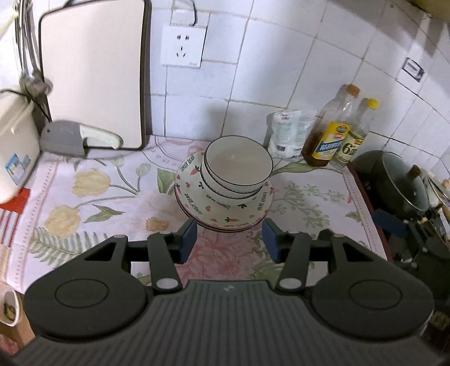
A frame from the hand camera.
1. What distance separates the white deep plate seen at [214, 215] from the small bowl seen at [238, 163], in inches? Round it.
about 4in
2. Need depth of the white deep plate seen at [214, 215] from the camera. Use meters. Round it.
about 0.39m
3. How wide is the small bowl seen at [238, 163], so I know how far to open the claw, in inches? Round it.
about 5in
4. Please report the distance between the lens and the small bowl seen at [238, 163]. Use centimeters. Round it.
about 37cm
